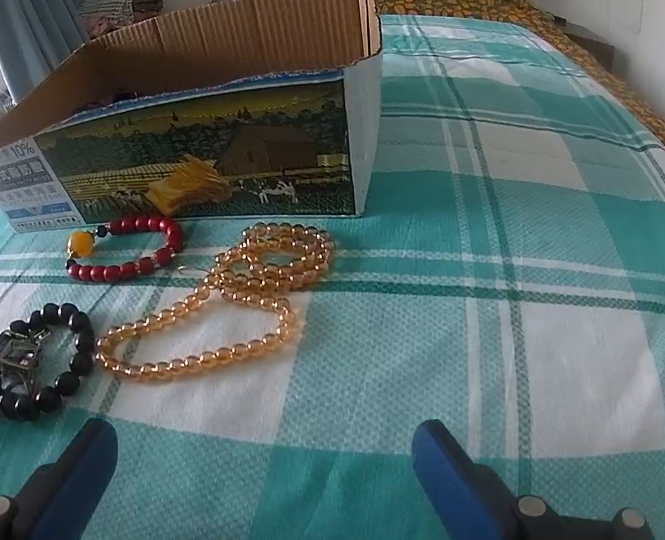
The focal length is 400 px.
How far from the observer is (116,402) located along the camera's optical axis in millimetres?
154

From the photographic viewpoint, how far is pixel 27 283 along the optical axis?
21.3 cm

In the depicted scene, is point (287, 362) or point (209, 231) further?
point (209, 231)

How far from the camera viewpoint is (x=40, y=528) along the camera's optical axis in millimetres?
50

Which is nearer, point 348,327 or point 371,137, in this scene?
point 348,327

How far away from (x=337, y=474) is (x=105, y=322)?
142mm

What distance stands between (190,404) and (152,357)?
3.4 centimetres

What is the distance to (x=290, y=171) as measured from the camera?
20.4 cm

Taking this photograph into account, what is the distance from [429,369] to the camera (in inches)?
6.27

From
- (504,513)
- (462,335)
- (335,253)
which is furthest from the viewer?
(335,253)

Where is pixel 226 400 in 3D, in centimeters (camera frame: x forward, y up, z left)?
(15.4, -5.3, 4.3)

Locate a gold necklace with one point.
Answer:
(205, 314)

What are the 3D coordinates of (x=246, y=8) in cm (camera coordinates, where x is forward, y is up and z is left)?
(30.1, 23.7, 6.5)

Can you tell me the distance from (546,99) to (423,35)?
23.5cm

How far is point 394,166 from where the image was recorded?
0.846 feet

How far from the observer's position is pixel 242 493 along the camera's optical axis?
0.128 meters

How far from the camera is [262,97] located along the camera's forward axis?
172 mm

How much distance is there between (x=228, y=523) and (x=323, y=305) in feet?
0.339
